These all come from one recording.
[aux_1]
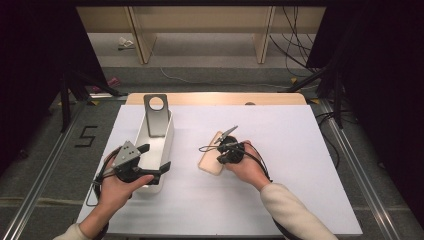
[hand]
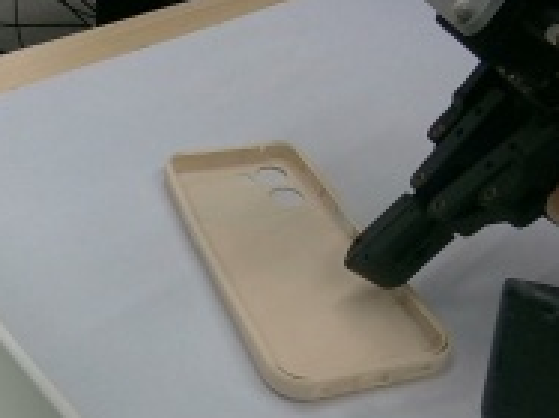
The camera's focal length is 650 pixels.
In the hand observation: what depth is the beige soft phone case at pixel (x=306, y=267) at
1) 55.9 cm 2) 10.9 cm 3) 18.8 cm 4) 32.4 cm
4
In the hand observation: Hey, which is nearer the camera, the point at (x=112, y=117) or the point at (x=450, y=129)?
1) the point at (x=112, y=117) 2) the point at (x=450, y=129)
2
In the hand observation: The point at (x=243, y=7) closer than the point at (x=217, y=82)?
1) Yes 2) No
2
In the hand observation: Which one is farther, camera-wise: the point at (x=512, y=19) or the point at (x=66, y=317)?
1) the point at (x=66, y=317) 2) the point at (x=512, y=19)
1
